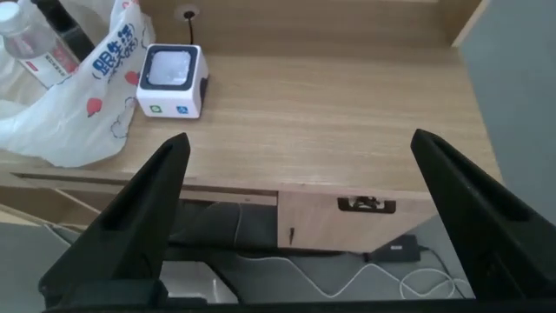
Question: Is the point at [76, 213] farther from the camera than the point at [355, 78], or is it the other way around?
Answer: point at [76, 213]

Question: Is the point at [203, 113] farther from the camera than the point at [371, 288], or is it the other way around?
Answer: point at [371, 288]

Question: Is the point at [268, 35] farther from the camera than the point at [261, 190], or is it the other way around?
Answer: point at [268, 35]

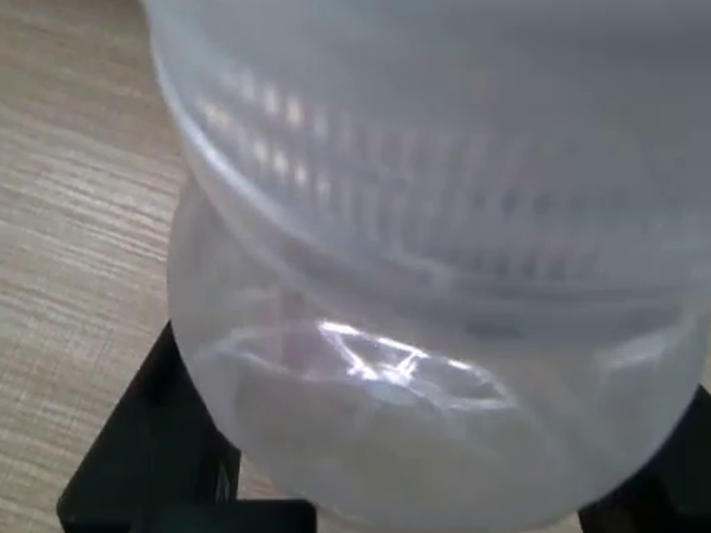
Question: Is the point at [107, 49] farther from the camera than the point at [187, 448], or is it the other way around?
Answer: point at [107, 49]

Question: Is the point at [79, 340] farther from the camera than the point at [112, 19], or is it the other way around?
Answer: point at [112, 19]

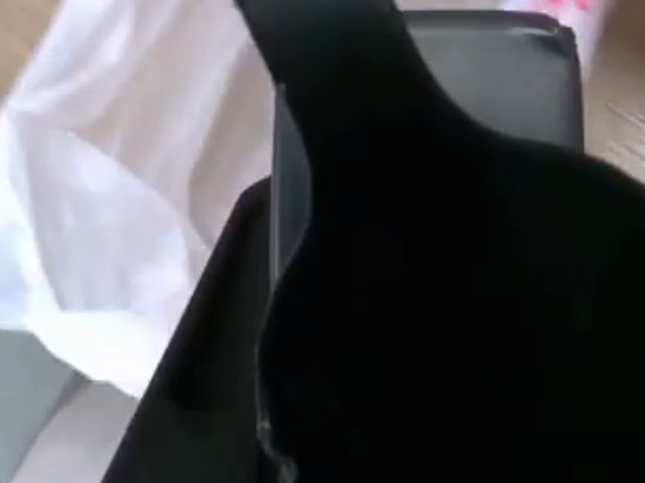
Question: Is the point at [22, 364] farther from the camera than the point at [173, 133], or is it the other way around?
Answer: point at [22, 364]

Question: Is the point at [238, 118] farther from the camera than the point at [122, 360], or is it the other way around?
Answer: point at [238, 118]

